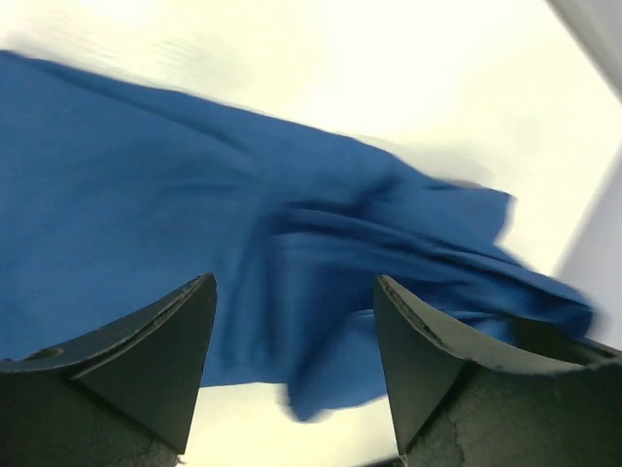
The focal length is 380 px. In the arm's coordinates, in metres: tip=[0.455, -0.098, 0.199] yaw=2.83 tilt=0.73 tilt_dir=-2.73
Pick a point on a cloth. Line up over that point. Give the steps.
Cloth: pixel (139, 190)
Where the gripper would land: (175, 178)
Error right in the image ≈ -0.026 m
Error up in the image ≈ -0.005 m
Image right, in the arm's axes = (cos(yaw), sin(yaw)) = (cos(2.83), sin(2.83)) = (-0.952, 0.307)
Image up, in the arm's axes = (-sin(yaw), cos(yaw)) = (-0.307, -0.952)
Move = error right × image right + error up × image up = -0.026 × (-0.952, 0.307) + (-0.005) × (-0.307, -0.952) = (0.026, -0.003) m
Target = tip + move = (0.455, -0.098) + (0.026, -0.003) = (0.481, -0.101) m
Distance to move = √(0.026² + (-0.003)²) = 0.026 m
Already lined up (within 0.02 m)? 0.026 ≥ 0.02, so no
